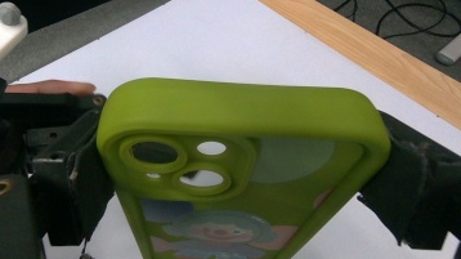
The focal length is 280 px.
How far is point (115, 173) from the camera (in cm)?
7.9
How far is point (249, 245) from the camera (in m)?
0.135
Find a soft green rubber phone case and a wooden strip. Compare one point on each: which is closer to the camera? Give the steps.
Soft green rubber phone case: at (238, 160), depth ≈ 7.5 cm
Wooden strip: at (432, 88), depth ≈ 38.3 cm
Depths: 7.5 < 38.3
Answer: soft green rubber phone case
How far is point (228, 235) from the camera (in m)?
0.120
